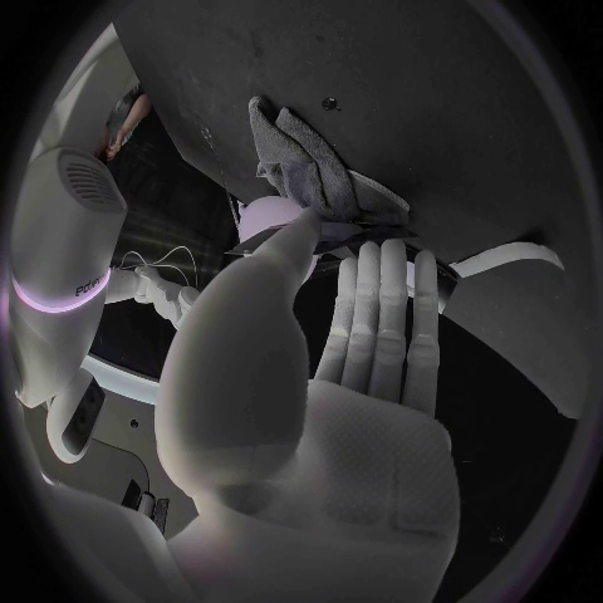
1. Tell me whether pixel <255, 228> is closer to the camera than pixel <181, 171>. Yes or no?
Yes
2. How far away from the viewer does pixel <418, 135> sit?
Its depth is about 7.2 cm.
3. Estimate the distance from the camera to pixel <275, 131>.
About 12.0 cm.
